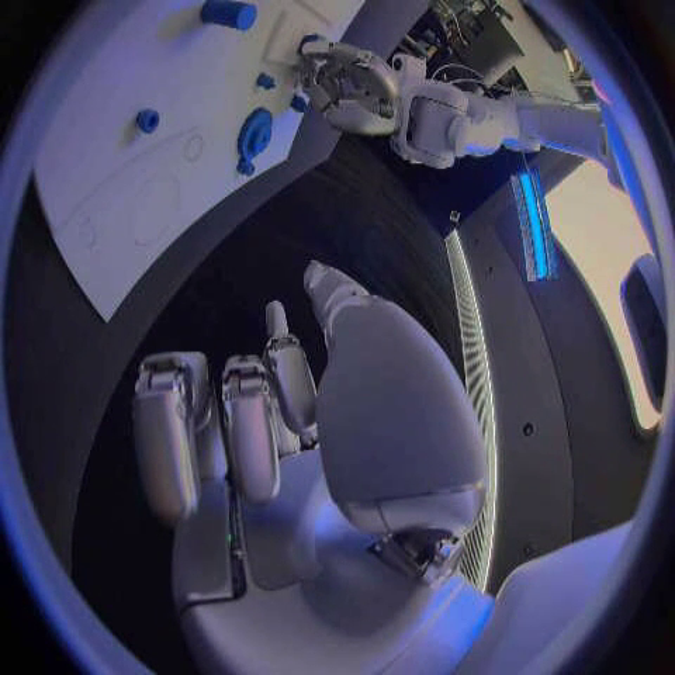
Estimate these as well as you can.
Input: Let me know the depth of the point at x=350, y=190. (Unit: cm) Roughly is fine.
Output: 137 centimetres
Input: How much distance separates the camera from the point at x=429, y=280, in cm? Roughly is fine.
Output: 166 centimetres
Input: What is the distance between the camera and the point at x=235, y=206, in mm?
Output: 294 millimetres
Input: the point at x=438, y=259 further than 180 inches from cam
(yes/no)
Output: No
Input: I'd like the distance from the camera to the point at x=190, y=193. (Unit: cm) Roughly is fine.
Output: 16 centimetres
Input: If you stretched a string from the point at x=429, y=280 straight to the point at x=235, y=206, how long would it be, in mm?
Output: 1782 millimetres
